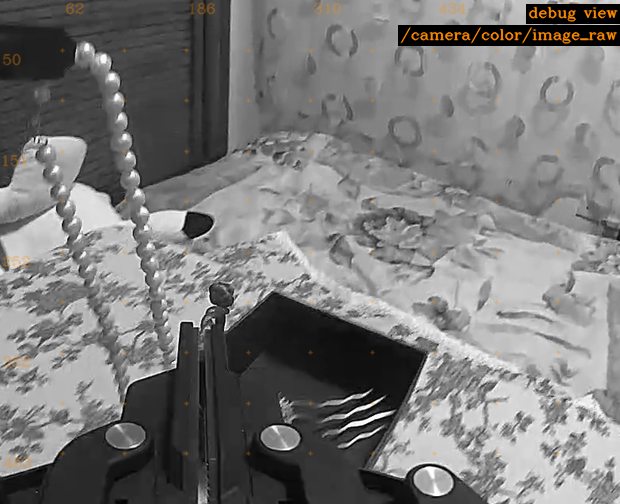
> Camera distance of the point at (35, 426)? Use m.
0.29 m.
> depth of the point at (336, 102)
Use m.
2.21 m.
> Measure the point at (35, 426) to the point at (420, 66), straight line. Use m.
2.02 m.
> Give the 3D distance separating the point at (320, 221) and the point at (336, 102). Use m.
1.19 m.
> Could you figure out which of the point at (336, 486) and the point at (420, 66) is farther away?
The point at (420, 66).
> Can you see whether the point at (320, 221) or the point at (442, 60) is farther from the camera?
The point at (442, 60).
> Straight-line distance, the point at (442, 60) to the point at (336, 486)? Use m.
2.10 m.
